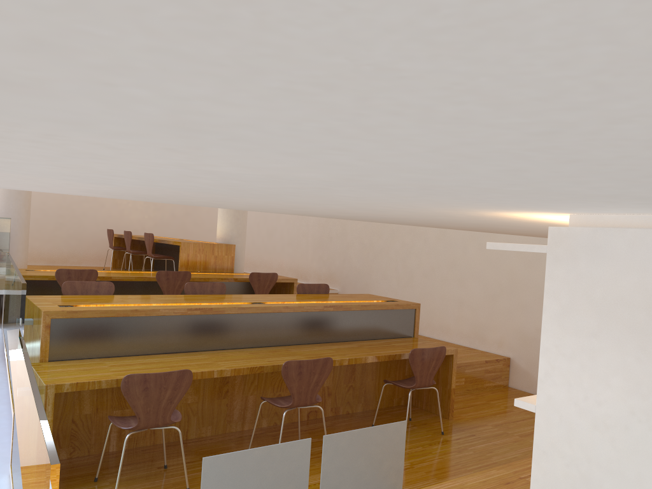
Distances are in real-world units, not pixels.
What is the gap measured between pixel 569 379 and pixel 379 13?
107 centimetres

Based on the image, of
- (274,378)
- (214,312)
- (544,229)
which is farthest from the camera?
(274,378)

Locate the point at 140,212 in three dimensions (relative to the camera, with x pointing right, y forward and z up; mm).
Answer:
(-3447, 10487, 585)

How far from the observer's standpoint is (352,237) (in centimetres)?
842

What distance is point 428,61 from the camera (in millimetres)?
249

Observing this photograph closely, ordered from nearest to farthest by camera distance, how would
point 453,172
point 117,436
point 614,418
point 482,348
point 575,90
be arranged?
1. point 575,90
2. point 453,172
3. point 614,418
4. point 117,436
5. point 482,348

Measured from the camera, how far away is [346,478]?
2.36 m

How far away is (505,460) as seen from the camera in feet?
12.9

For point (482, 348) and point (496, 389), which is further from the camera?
point (482, 348)

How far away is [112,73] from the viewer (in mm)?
304

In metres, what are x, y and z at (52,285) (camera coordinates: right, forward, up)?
(-3.04, 6.28, -0.46)

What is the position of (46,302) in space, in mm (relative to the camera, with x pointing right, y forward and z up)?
(-1852, 3744, -386)

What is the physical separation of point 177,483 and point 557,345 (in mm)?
2764

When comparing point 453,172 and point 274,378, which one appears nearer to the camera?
point 453,172

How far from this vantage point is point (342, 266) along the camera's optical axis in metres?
8.58

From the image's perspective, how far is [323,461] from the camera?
7.49 feet

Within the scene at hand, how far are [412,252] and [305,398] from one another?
4051 mm

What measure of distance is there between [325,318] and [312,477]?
1.44m

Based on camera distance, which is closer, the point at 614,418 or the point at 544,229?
the point at 614,418

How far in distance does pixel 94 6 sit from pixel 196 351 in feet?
13.0

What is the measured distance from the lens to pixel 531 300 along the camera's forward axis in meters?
5.90

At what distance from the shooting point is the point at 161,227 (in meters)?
10.7

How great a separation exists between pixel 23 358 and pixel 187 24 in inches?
121
